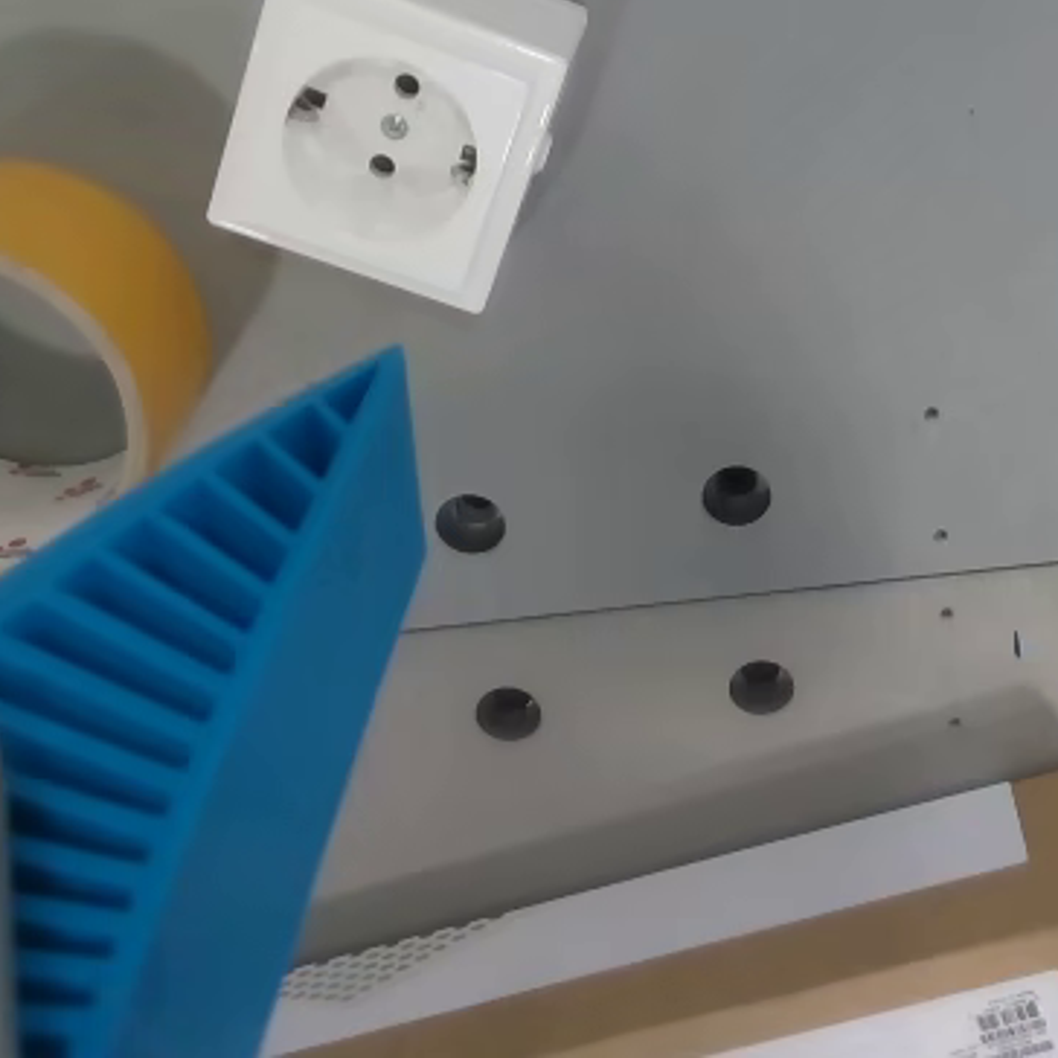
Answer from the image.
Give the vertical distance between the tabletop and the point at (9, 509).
~25 millimeters
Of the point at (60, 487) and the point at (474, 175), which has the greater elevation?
The point at (474, 175)
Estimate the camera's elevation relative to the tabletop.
~403 millimeters
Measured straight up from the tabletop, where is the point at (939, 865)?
~31 millimeters
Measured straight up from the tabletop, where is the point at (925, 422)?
~0 millimeters
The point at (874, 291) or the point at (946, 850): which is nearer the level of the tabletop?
The point at (874, 291)
